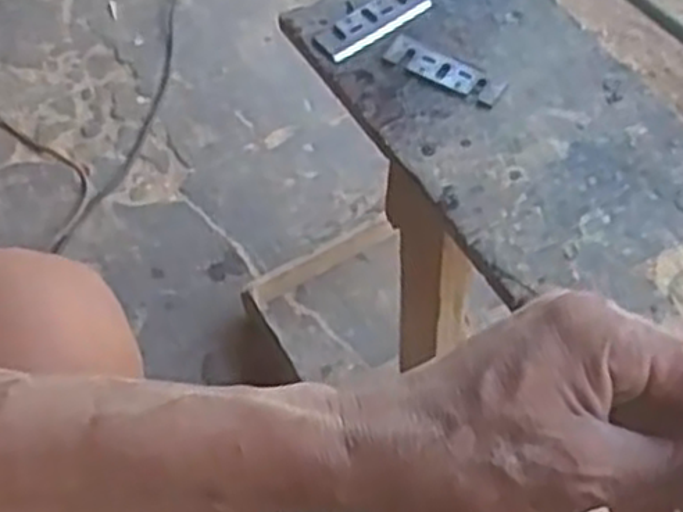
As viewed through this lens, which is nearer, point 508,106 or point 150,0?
point 508,106

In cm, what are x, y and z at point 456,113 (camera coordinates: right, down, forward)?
(7.2, -9.0, 61.4)

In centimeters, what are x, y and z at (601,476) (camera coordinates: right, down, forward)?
(8.4, 7.2, 32.1)

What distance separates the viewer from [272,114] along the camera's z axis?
115.0 cm

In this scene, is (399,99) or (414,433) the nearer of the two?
(414,433)

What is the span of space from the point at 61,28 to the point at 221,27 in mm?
201

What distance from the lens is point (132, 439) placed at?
33.3 cm

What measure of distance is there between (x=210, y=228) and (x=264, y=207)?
6.4 cm

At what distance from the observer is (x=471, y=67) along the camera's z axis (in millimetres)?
631

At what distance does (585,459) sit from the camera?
32.2 cm

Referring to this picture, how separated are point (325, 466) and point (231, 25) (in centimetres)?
97.7

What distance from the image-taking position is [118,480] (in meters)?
0.336

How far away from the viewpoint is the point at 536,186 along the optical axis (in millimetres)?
582

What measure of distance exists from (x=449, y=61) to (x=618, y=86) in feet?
0.355

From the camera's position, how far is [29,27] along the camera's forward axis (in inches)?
48.32

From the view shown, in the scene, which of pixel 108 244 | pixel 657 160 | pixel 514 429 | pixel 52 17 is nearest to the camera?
pixel 514 429

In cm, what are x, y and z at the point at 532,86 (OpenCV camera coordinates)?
(12.2, -10.9, 62.4)

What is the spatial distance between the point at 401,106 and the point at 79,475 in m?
0.352

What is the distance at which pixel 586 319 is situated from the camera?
33.7 cm

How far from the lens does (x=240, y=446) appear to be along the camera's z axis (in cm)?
33.3

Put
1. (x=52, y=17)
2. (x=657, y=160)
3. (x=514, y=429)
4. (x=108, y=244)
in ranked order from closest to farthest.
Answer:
1. (x=514, y=429)
2. (x=657, y=160)
3. (x=108, y=244)
4. (x=52, y=17)

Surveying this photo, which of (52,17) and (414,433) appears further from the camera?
(52,17)

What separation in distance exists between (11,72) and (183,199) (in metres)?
0.301
